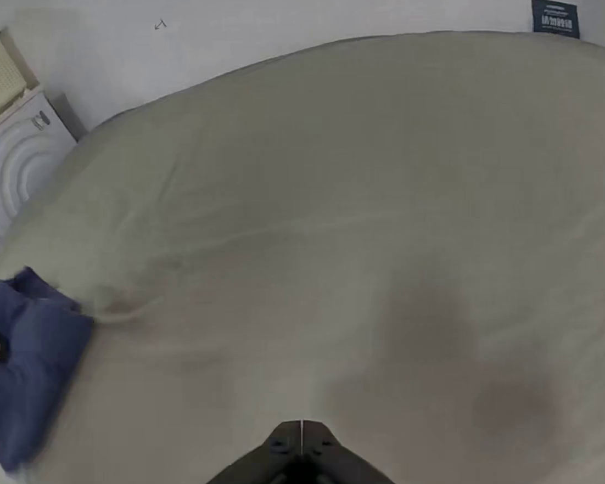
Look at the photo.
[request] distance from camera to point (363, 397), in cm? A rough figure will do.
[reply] ~16 cm.
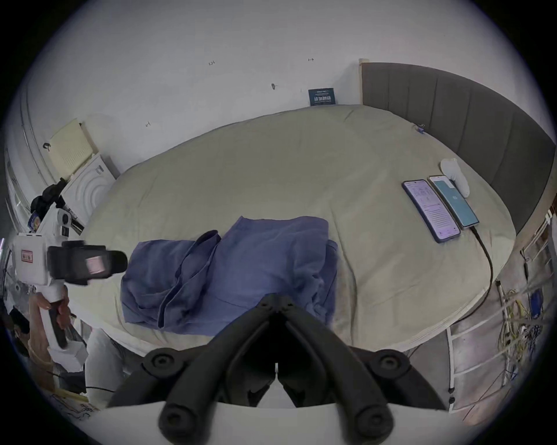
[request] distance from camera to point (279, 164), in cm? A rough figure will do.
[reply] ~43 cm.
